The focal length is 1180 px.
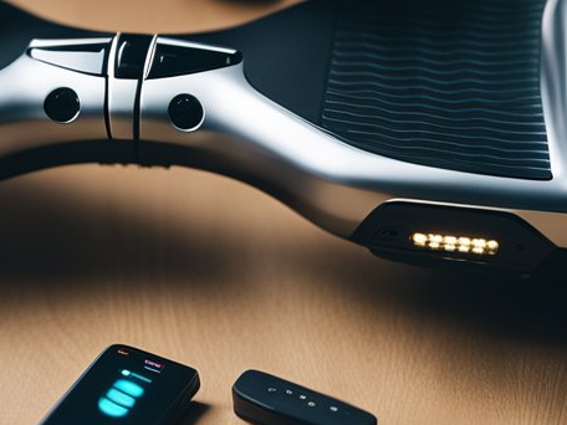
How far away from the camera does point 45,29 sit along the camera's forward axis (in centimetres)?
54

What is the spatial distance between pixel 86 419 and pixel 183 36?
181 mm

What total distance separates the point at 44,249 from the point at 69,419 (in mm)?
115

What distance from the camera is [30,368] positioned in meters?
0.49

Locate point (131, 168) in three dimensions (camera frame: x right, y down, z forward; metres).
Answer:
(-0.08, -0.02, 0.59)

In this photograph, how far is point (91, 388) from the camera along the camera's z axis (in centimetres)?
47

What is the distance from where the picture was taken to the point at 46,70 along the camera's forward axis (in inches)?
20.2

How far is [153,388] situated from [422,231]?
0.41ft

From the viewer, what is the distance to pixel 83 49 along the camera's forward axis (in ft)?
1.71

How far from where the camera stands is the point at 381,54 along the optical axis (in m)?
0.54

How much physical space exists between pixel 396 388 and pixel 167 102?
154 mm

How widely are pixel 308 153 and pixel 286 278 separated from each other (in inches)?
2.9

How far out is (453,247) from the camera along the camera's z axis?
0.49m

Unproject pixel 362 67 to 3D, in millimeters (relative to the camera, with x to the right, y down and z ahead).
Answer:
(35, -65, 530)

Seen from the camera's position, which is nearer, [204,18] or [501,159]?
[501,159]

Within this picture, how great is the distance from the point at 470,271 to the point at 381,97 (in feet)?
0.27

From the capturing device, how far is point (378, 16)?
56 cm

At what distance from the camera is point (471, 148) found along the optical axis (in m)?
0.49

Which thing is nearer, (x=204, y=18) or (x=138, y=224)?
(x=138, y=224)

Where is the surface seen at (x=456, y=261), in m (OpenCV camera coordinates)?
(0.07, 0.02, 0.49)

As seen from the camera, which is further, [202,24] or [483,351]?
[202,24]
